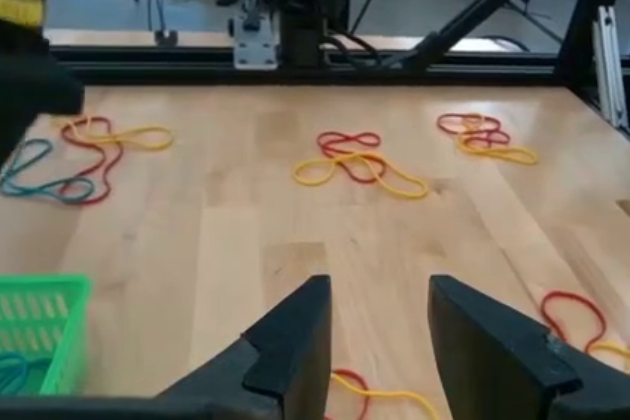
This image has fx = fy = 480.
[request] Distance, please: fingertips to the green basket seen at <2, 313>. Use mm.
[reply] 247
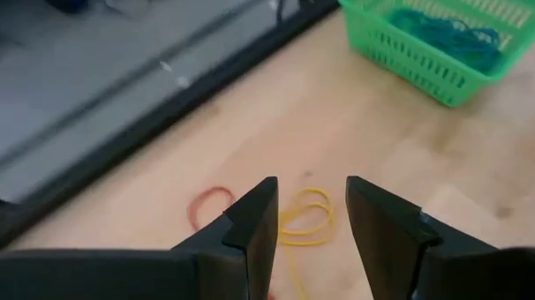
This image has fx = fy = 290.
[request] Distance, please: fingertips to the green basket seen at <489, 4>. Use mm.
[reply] 283
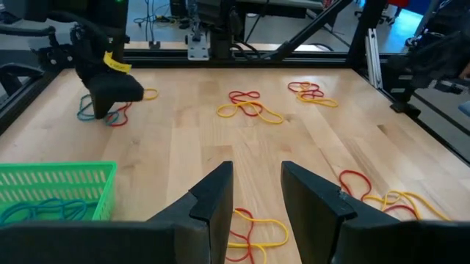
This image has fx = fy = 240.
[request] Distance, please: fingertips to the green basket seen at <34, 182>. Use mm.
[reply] 278
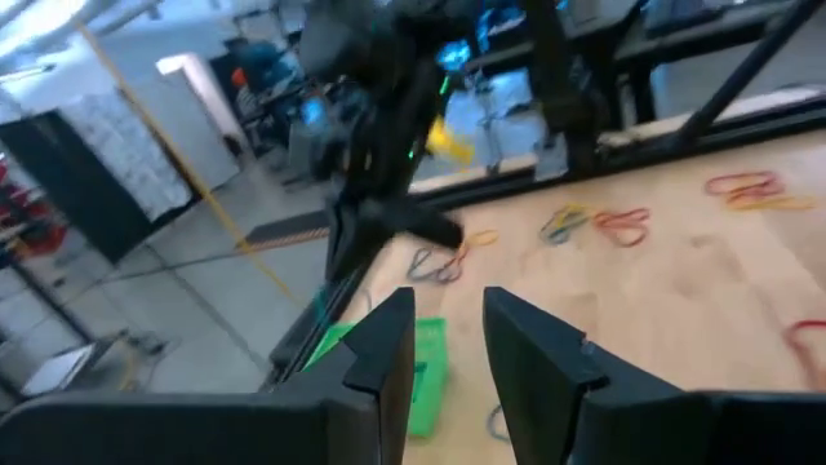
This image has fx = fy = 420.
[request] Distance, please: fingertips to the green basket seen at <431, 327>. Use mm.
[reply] 344
